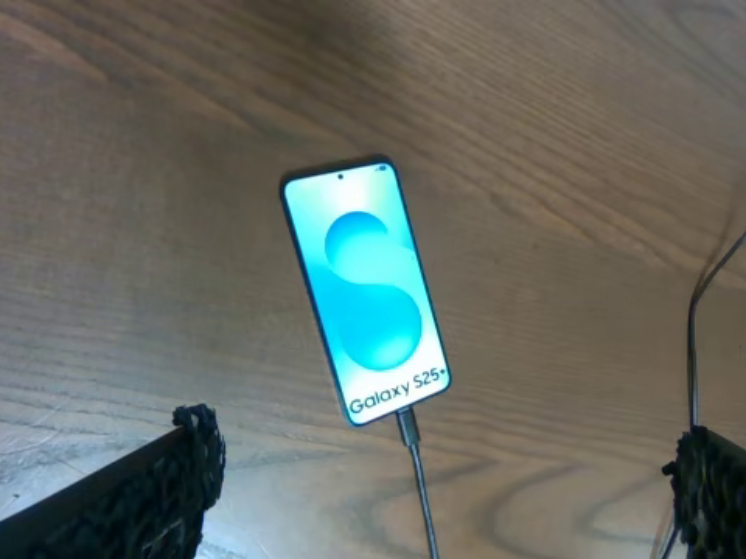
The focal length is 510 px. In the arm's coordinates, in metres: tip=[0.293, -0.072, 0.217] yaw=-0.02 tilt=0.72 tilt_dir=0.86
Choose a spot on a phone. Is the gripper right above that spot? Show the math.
Phone: at (342, 196)
Going straight down, the gripper lands at: (256, 362)
Error right in the picture ≈ 0.044 m
Error up in the picture ≈ 0.100 m
Picture right, in the arm's axes = (cos(yaw), sin(yaw)) = (cos(-0.02), sin(-0.02)) = (1.000, -0.020)
Picture up, in the arm's axes = (-sin(yaw), cos(yaw)) = (0.020, 1.000)
Move = error right × picture right + error up × picture up = 0.044 × (1.000, -0.020) + 0.100 × (0.020, 1.000) = (0.046, 0.099) m
New position = tip + move = (0.293, -0.072) + (0.046, 0.099) = (0.339, 0.027) m
Length of the move = √(0.046² + 0.099²) = 0.109 m
Lined up (within 0.02 m)? 0.109 ≥ 0.02, so no
